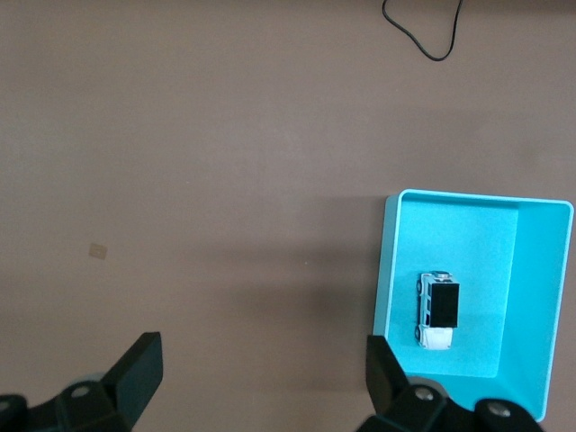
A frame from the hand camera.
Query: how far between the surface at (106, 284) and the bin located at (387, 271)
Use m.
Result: Roughly 0.464 m.
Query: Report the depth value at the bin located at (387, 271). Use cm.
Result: Roughly 51.8 cm.
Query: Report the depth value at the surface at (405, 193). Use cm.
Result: Roughly 49.1 cm.
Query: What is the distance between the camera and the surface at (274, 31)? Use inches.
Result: Roughly 22.0 in.
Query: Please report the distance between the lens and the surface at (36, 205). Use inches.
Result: Roughly 22.9 in.
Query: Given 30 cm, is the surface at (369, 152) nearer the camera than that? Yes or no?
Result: No.
